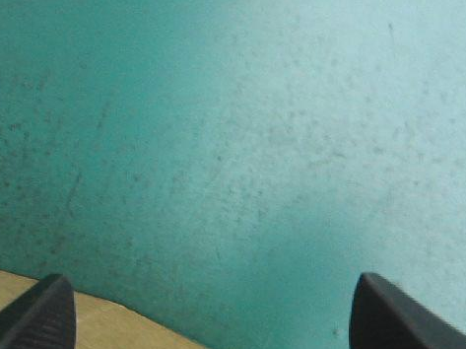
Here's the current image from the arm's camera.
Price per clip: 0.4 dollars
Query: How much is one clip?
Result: One clip costs 0.4 dollars.
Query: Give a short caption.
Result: A speckled teal surface with a tan area at the lower left, seen between two dark gripper tips.
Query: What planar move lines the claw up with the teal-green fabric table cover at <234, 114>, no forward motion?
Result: About 1.6 cm right and 0.9 cm up.
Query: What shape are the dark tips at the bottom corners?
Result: The dark tips have rounded ends.
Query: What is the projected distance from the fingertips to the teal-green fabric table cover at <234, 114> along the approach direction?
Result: Roughly 17.4 cm ahead of the tips.
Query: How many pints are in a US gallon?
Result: There are 8 pints in a US gallon.
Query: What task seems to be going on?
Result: No clear task is visible; the gripper is just open and holding nothing in view.
